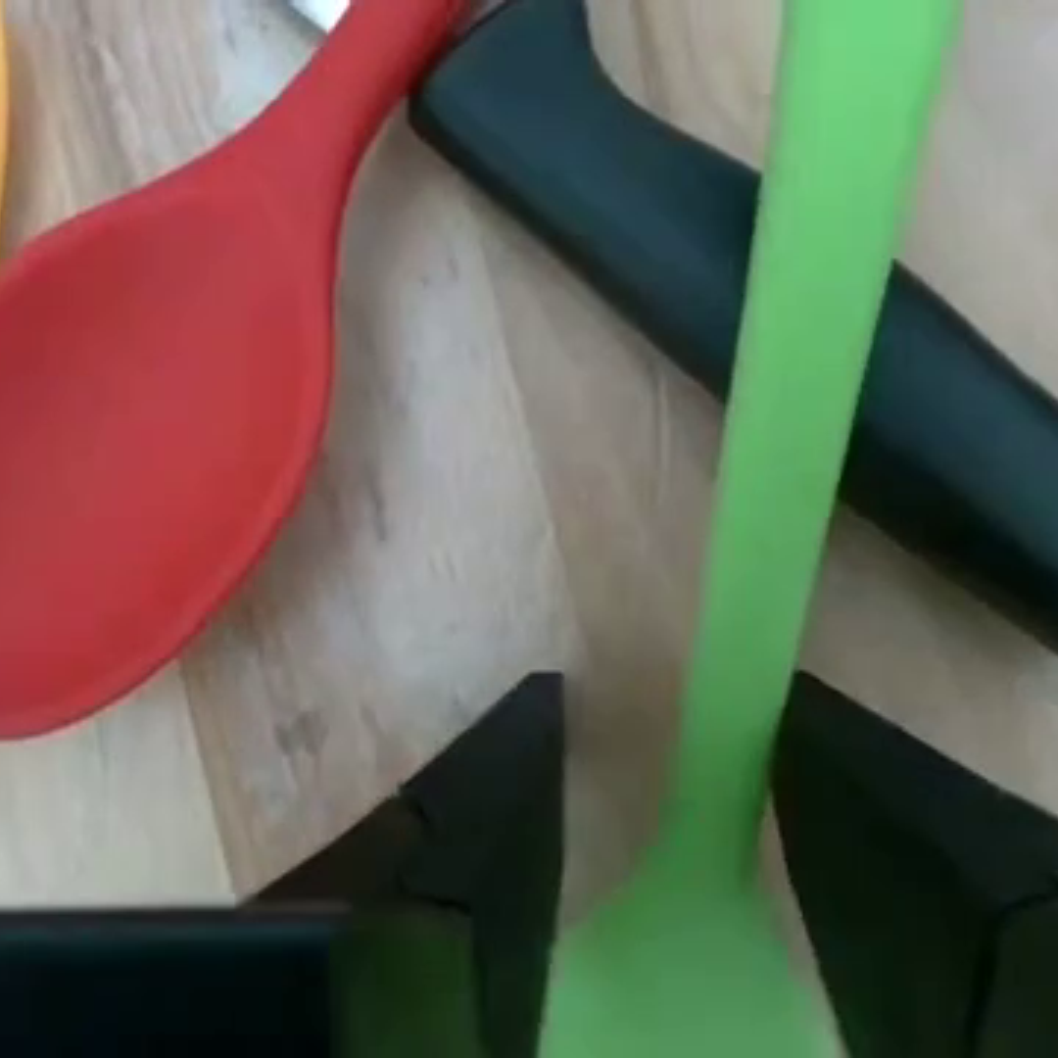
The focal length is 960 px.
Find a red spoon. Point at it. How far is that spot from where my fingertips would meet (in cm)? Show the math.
Where the fingertips would meet: at (660, 705), depth: about 11.0 cm
Red spoon: at (98, 454), depth: about 9.2 cm
Forward = object depth - fingertip depth = 9.2 - 11.0 = -1.8 cm
Right of the fingertips: about -5.6 cm
Down from the fingertips: about -2.7 cm
Straight-line distance = sqrt(forward^2 + right^2 + down^2) = sqrt((-1.8)^2 + (-5.6)^2 + (-2.7)^2) = 6.5 cm
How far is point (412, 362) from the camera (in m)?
0.099
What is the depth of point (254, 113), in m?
0.101
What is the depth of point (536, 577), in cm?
9.8
